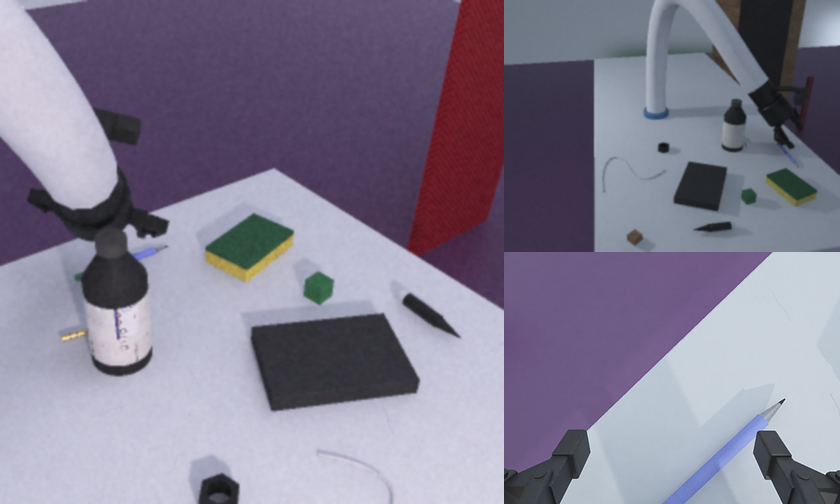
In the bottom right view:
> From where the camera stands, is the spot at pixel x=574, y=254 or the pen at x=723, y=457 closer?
pen at x=723, y=457
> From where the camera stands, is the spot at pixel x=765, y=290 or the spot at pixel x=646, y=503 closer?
spot at pixel x=646, y=503
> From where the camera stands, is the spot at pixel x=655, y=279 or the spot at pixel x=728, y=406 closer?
spot at pixel x=728, y=406
